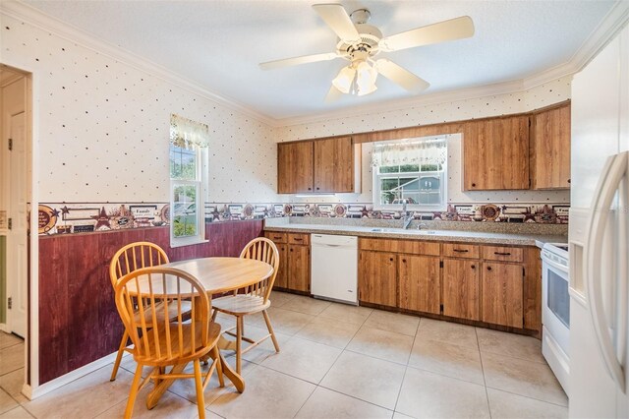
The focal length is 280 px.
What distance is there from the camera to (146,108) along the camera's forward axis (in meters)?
2.61

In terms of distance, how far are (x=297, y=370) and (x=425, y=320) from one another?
1.62 metres

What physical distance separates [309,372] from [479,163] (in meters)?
2.78

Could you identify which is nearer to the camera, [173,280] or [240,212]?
[173,280]

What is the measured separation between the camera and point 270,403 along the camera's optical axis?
1.79 m

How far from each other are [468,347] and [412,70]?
8.66ft

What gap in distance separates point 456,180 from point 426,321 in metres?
1.74

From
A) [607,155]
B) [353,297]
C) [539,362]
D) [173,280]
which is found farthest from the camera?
[353,297]

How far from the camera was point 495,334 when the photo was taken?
270 cm

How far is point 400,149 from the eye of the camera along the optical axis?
3730 millimetres

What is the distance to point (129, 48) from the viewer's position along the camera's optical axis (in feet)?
7.71

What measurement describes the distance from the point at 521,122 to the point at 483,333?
7.28ft

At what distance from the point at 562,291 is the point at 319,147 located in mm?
3120

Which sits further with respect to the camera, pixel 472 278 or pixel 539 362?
pixel 472 278

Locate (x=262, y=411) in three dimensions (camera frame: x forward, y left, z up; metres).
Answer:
(1.73, 0.32, -1.26)

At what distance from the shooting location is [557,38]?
2.19 m

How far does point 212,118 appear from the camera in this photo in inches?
131

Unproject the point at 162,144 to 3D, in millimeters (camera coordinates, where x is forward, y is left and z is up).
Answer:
(2746, 1502, 647)

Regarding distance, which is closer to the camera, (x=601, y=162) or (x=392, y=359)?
(x=601, y=162)

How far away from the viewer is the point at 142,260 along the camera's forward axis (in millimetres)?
2344

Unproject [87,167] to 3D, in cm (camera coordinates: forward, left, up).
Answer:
(219, 179, 33)

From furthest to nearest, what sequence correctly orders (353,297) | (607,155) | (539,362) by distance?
(353,297)
(539,362)
(607,155)

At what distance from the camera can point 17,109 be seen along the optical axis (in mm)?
2529
